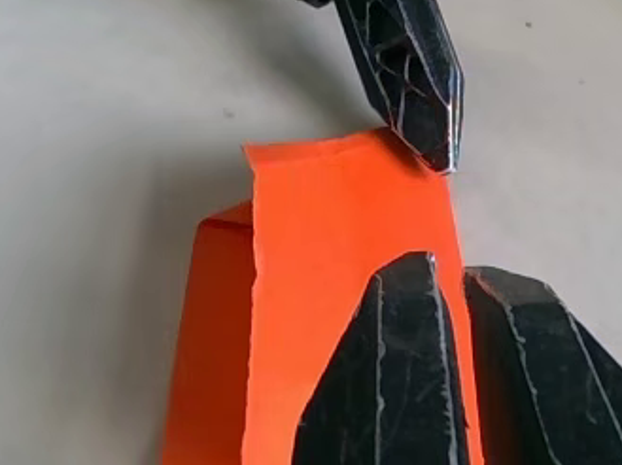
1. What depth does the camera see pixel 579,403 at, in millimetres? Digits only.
66
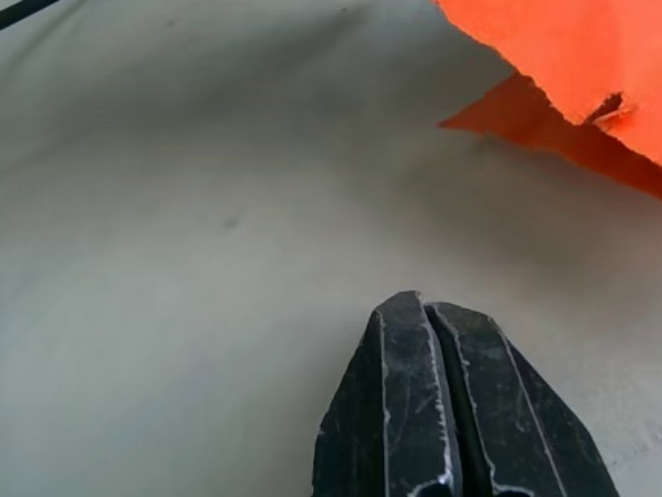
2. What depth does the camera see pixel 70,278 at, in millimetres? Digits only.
159
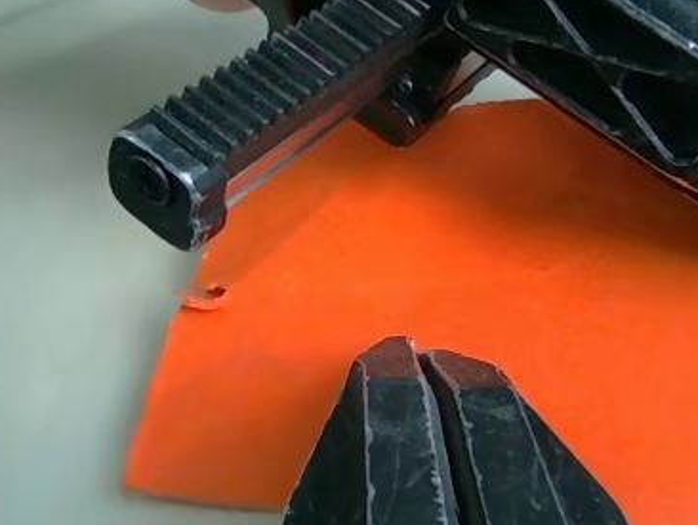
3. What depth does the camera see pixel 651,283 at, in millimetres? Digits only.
97
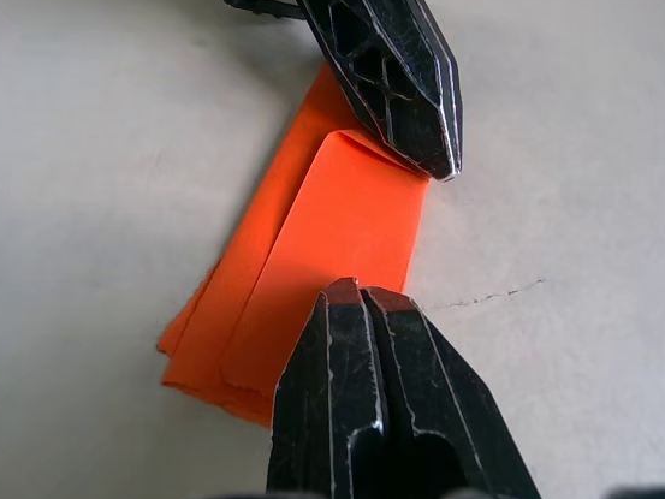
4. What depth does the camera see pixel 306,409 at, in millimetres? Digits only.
63
